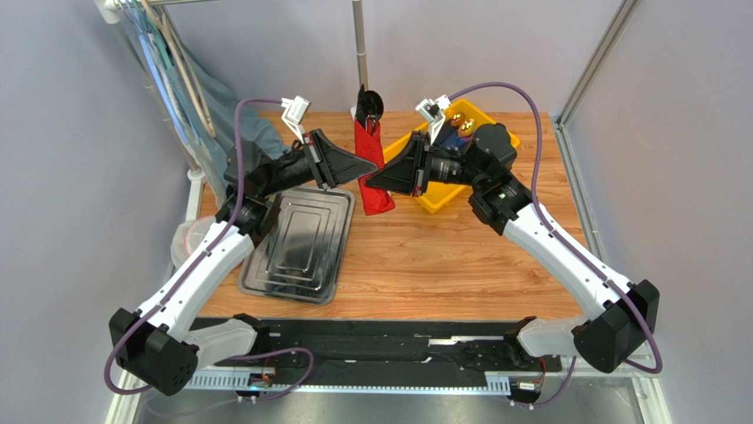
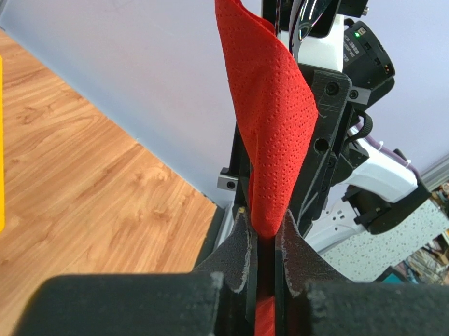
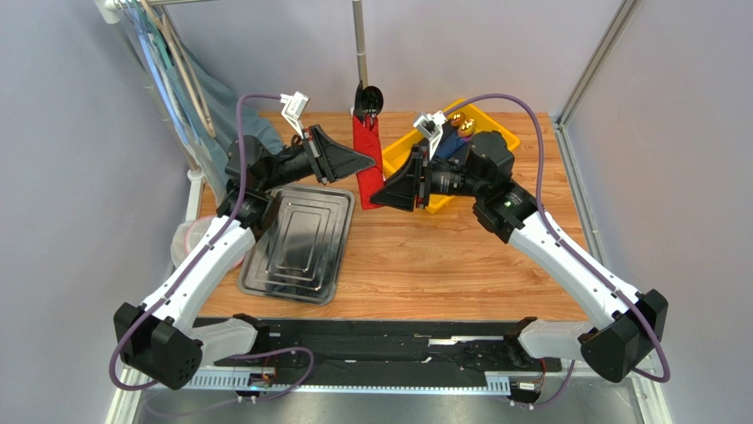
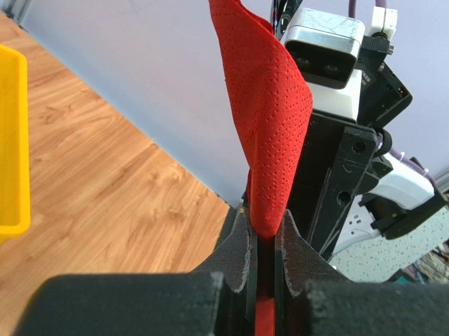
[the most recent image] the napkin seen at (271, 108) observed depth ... 10.9cm
